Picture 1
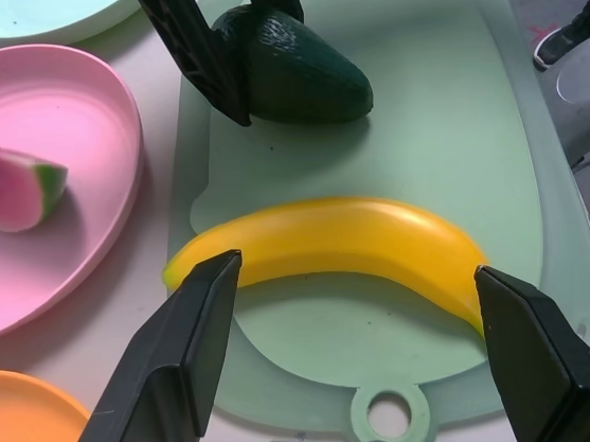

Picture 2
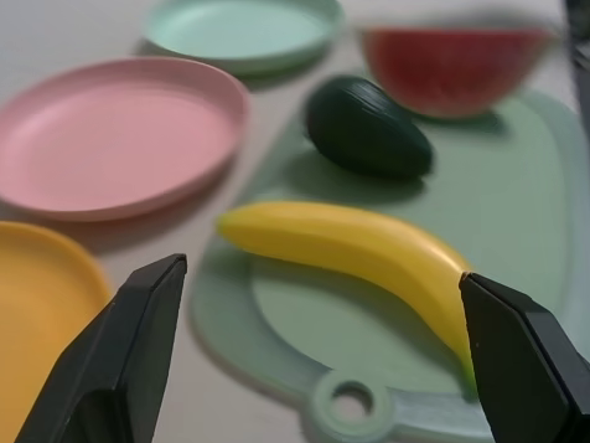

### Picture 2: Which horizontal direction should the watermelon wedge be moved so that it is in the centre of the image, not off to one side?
Left

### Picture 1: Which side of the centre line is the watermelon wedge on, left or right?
Left

